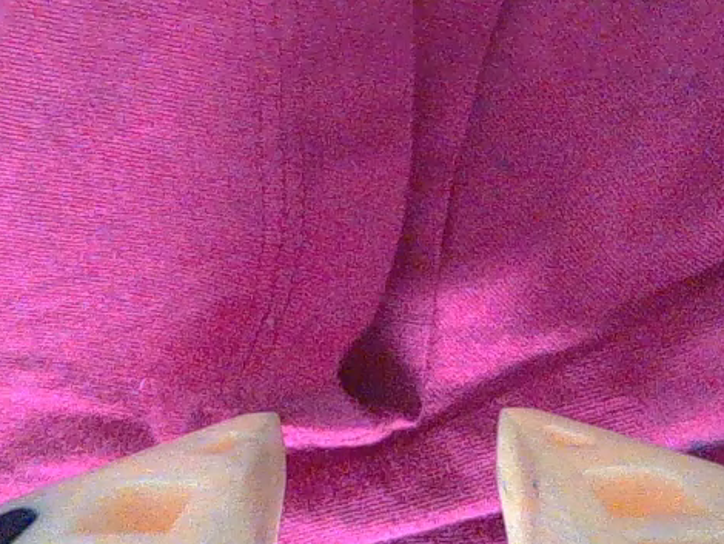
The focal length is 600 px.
(1) Where does the cloth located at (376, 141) sit relative to the end effector, in its frame, along all three axes?
A. left: 2 mm, up: 39 mm and forward: 27 mm
B. left: 2 mm, down: 39 mm and forward: 27 mm
Solution: A
